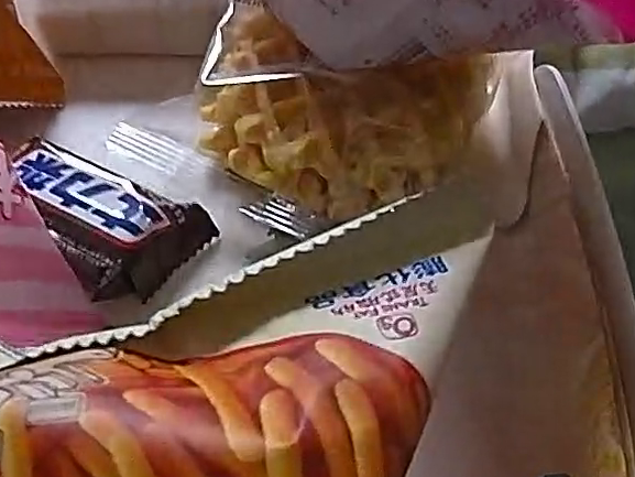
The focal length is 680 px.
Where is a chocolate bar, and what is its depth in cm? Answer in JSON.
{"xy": [117, 225], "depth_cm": 17.4}
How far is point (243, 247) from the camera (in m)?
0.19
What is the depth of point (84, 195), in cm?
17.9
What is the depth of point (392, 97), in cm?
17.2
